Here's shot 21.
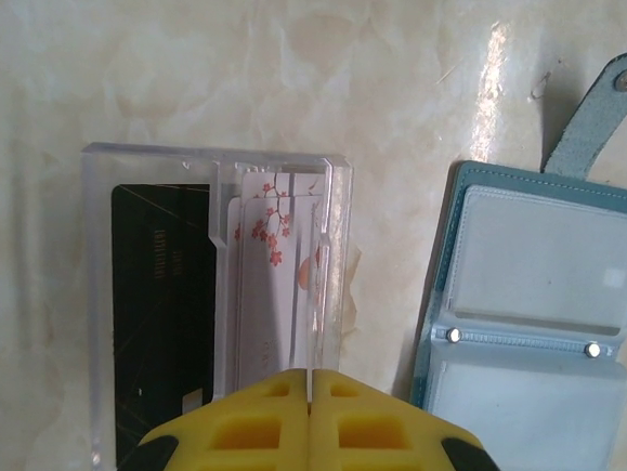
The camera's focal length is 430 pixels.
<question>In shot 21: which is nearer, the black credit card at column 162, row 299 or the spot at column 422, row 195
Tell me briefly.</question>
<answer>The nearer one is the black credit card at column 162, row 299.</answer>
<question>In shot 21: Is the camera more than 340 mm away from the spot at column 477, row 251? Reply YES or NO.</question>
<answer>NO.</answer>
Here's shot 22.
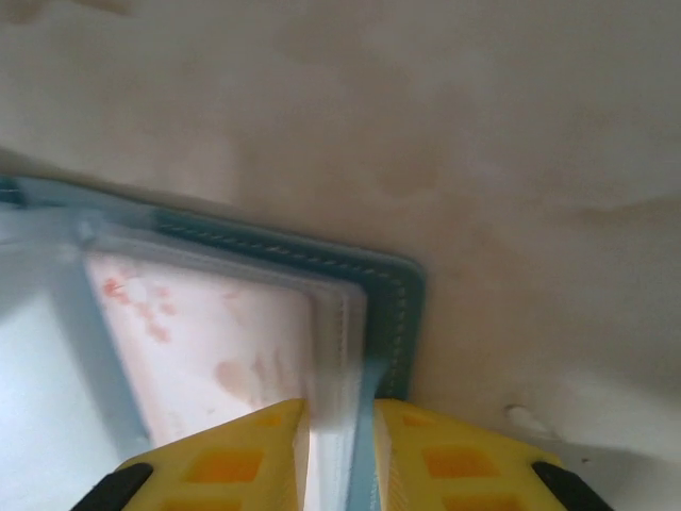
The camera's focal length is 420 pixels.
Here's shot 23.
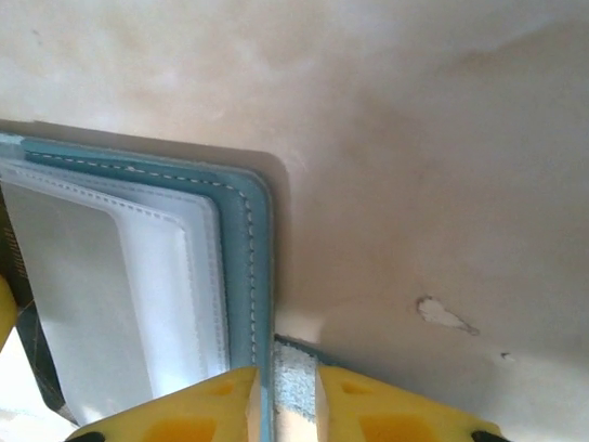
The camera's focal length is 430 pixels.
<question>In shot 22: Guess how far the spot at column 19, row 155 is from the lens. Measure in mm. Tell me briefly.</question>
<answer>Somewhere near 101 mm.</answer>
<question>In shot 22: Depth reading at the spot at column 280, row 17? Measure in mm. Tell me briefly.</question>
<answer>It's roughly 62 mm from the lens.</answer>
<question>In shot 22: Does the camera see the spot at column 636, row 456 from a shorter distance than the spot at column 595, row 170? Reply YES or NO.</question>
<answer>NO.</answer>
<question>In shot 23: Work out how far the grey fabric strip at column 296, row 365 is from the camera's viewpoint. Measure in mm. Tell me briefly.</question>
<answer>I'd estimate 97 mm.</answer>
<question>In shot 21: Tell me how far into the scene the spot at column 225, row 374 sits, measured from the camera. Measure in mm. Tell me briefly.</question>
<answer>The depth is 134 mm.</answer>
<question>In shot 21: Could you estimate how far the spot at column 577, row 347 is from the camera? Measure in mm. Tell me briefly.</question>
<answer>Its depth is about 202 mm.</answer>
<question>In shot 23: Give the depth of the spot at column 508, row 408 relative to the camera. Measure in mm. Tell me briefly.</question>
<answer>The spot at column 508, row 408 sits about 84 mm away.</answer>
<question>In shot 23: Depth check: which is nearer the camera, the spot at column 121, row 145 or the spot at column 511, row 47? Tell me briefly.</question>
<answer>The spot at column 511, row 47 sits closer.</answer>
